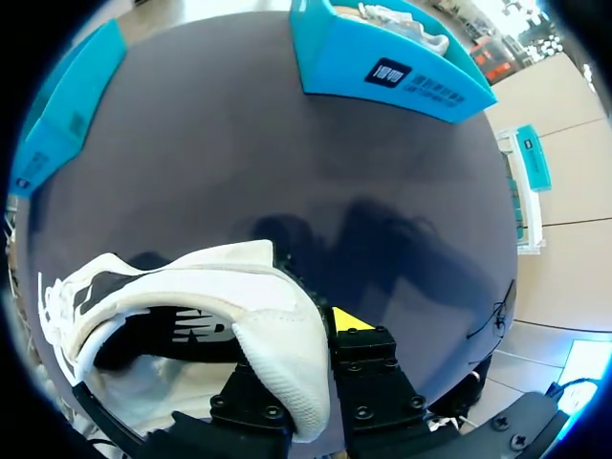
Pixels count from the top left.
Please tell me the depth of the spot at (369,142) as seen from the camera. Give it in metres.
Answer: ~0.265 m
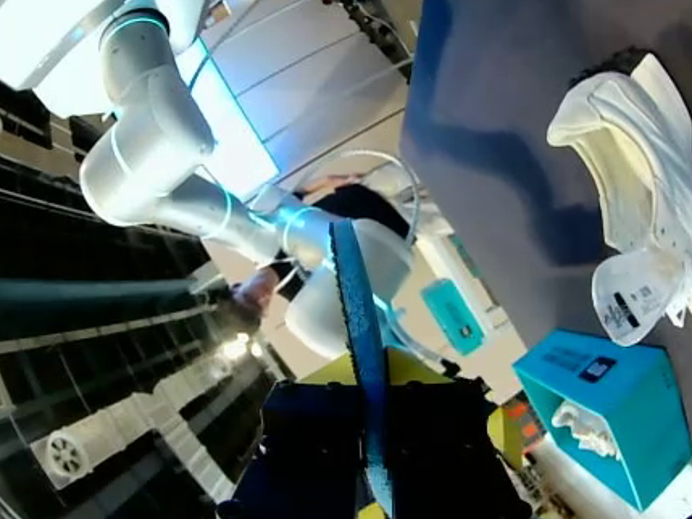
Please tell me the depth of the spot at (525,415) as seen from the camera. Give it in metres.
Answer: ~3.580 m
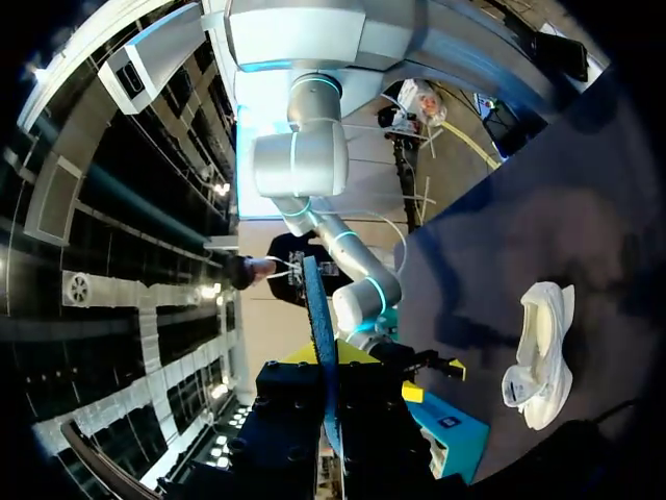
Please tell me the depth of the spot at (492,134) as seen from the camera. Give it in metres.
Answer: ~0.719 m
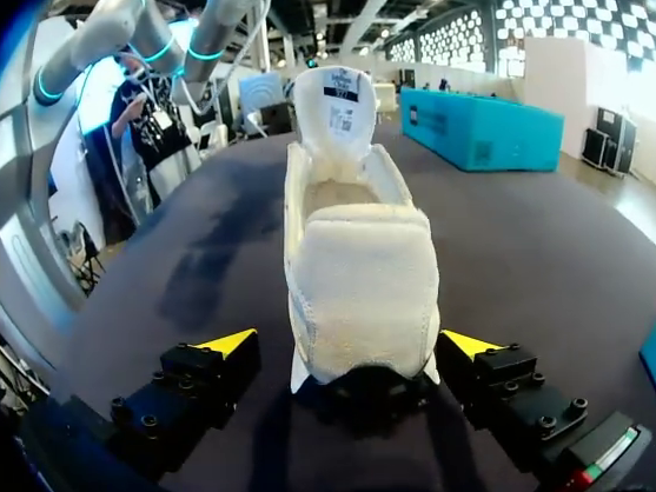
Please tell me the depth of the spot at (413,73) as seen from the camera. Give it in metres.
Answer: ~5.352 m
